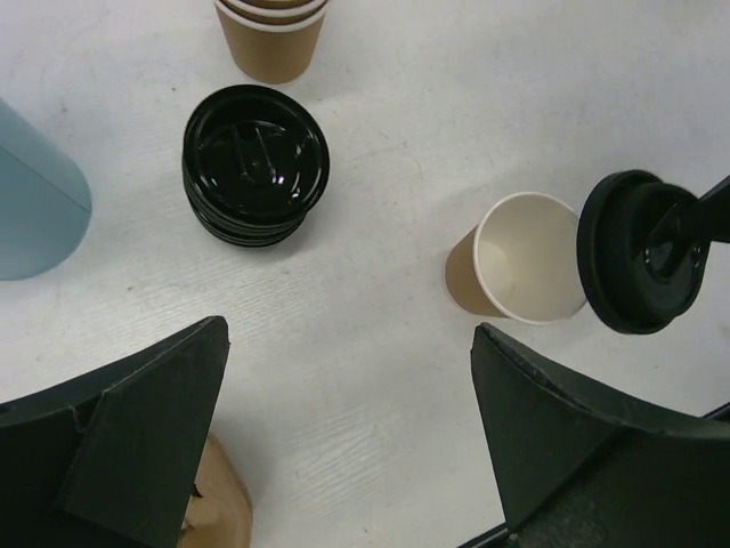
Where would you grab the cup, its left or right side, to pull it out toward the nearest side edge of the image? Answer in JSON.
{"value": "right"}
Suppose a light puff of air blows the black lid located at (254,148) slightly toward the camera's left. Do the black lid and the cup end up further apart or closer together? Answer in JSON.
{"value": "further apart"}
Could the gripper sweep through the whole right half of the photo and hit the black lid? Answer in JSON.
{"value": "no"}
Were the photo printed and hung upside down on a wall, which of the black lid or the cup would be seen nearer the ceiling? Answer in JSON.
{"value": "the cup"}
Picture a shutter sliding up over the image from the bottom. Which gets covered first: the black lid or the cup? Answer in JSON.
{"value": "the cup"}
